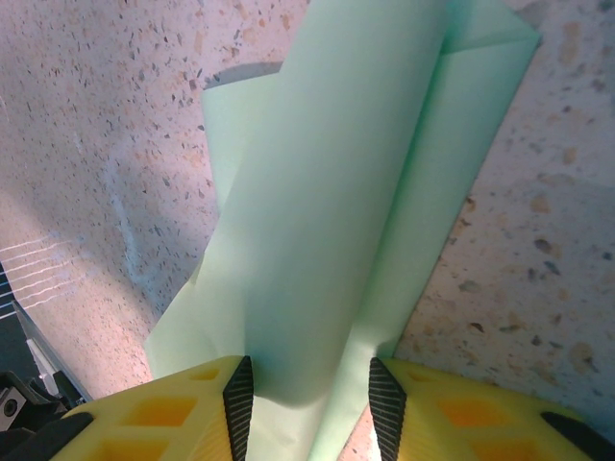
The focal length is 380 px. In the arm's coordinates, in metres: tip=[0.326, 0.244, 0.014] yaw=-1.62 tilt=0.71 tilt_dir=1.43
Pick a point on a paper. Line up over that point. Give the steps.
Paper: at (485, 53)
Spot straight below the gripper: (314, 374)
Gap right in the picture ≈ 0.028 m
Gap up in the picture ≈ 0.070 m
Picture right, in the arm's axes = (cos(yaw), sin(yaw)) = (cos(-1.62), sin(-1.62)) = (-0.049, -0.999)
Picture up, in the arm's axes = (-sin(yaw), cos(yaw)) = (0.999, -0.049)
Move = gap right × picture right + gap up × picture up = 0.028 × (-0.049, -0.999) + 0.070 × (0.999, -0.049) = (0.069, -0.031) m
New position = tip + move = (0.326, 0.244) + (0.069, -0.031) = (0.395, 0.213) m
Length of the move = √(0.069² + (-0.031)²) = 0.076 m
Lined up already (within 0.02 m)? 0.076 ≥ 0.02, so no
